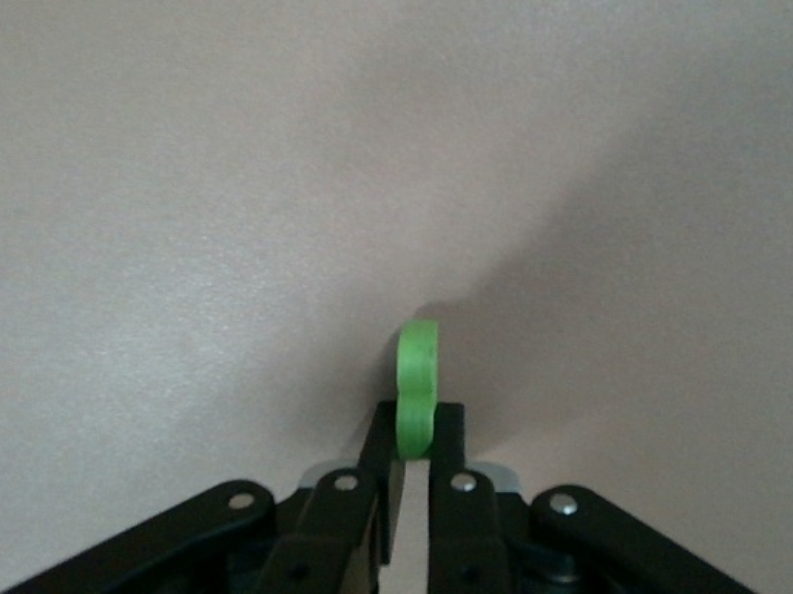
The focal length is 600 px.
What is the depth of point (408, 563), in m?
0.165
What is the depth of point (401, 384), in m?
0.143
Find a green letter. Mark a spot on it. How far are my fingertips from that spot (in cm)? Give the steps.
Where the fingertips would meet: at (419, 456), depth ≈ 16.4 cm
Green letter: at (415, 386), depth ≈ 14.2 cm
Ahead = object depth - fingertip depth = 14.2 - 16.4 = -2.2 cm
Right of the fingertips ≈ 0.1 cm
Down from the fingertips ≈ -2.5 cm
Total distance = sqrt(ahead^2 + right^2 + down^2) = sqrt((-2.2)^2 + 0.1^2 + (-2.5)^2) = 3.3 cm
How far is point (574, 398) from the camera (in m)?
0.163
